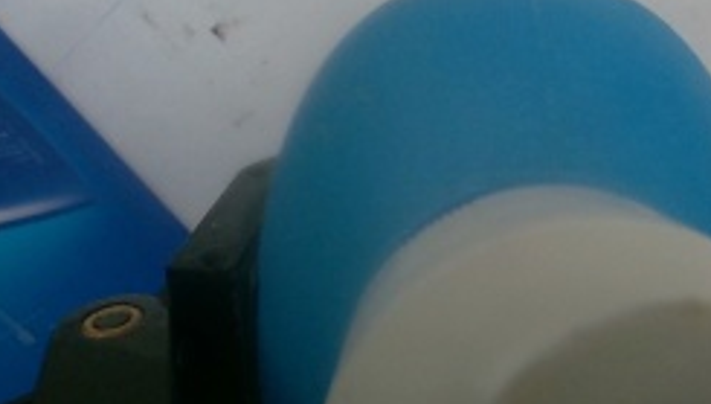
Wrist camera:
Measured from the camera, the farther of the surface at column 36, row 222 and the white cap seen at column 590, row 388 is the surface at column 36, row 222.
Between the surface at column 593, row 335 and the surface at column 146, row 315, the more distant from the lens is the surface at column 146, row 315.
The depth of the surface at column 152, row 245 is 27.4cm.
